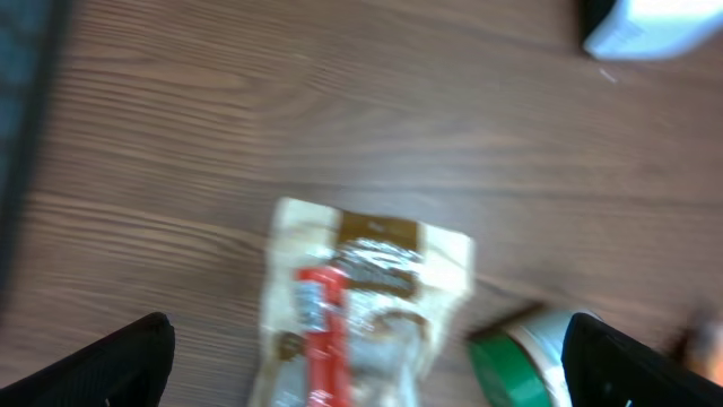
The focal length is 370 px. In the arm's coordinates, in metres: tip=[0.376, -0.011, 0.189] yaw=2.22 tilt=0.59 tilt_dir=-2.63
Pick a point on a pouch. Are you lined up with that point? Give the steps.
Pouch: pixel (362, 305)
Where the gripper would land: (338, 282)
Gap right in the image ~ 0.017 m
Gap up in the image ~ -0.017 m
Image right, in the arm's axes = (cos(yaw), sin(yaw)) = (cos(2.22), sin(2.22)) = (-0.605, 0.797)
Image up, in the arm's axes = (-sin(yaw), cos(yaw)) = (-0.797, -0.605)
Move = gap right * image right + gap up * image up = 0.017 * (-0.605, 0.797) + (-0.017) * (-0.797, -0.605) = (0.003, 0.024) m
Goal = tip + move = (0.376, -0.011) + (0.003, 0.024) = (0.379, 0.013) m
Length of the move = sqrt(0.003**2 + 0.024**2) = 0.024 m
Lined up (within 0.02 m)? 0.024 >= 0.02, so no
